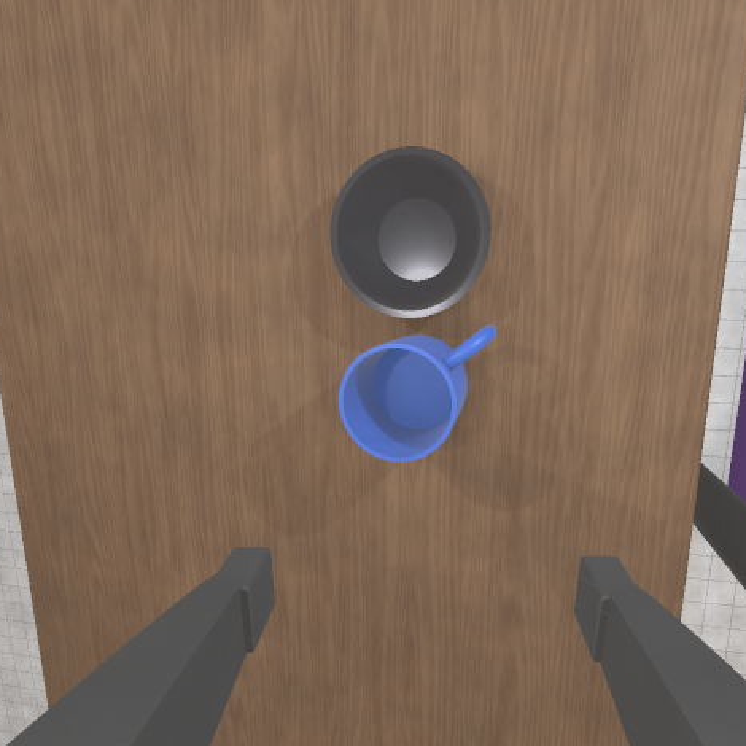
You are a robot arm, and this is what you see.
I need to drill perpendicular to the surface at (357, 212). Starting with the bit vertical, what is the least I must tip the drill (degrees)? 55
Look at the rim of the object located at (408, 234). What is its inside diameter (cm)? 10.1
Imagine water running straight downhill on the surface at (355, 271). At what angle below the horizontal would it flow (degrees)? 59
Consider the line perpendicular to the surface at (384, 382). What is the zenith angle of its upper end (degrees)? 0
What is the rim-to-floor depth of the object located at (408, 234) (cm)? 3.0
